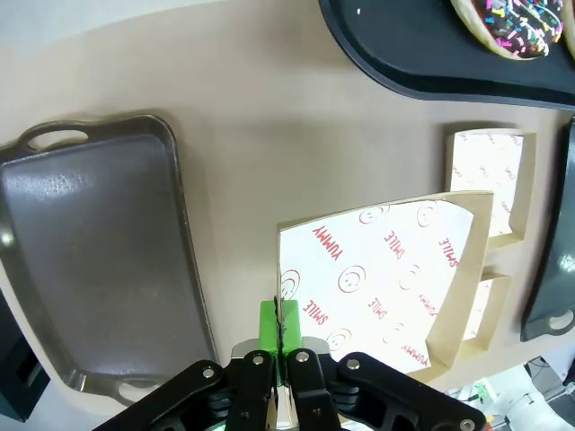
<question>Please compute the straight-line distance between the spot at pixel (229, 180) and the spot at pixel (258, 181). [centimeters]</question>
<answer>around 2.9 centimeters</answer>
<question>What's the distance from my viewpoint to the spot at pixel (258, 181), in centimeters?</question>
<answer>around 32.7 centimeters</answer>
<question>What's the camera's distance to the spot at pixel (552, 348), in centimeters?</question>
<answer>around 49.1 centimeters</answer>
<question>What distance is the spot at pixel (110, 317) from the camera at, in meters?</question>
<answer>around 0.374 meters</answer>
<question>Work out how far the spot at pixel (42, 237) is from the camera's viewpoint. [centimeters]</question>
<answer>around 32.8 centimeters</answer>
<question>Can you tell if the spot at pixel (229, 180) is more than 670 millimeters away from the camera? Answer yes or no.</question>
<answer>no</answer>
